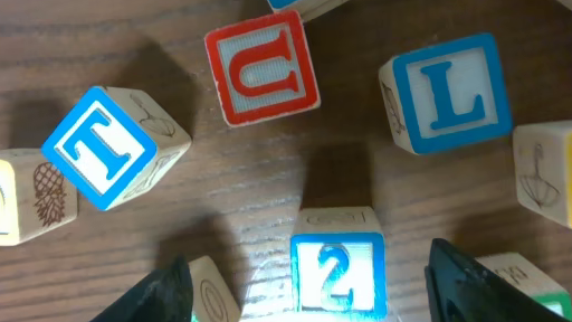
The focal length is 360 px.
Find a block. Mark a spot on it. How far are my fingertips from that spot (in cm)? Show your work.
Where the fingertips would meet: pixel (298, 280), depth ≈ 9.5 cm
Block: pixel (117, 143), depth ≈ 11.6 cm
Forward = object depth - fingertip depth = 11.6 - 9.5 = 2.1 cm
Right of the fingertips ≈ -5.8 cm
Down from the fingertips ≈ -3.6 cm
Straight-line distance = sqrt(forward^2 + right^2 + down^2) = sqrt(2.1^2 + (-5.8)^2 + (-3.6)^2) = 7.1 cm
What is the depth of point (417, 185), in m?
0.14
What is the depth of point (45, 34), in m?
0.15
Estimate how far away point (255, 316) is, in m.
0.15
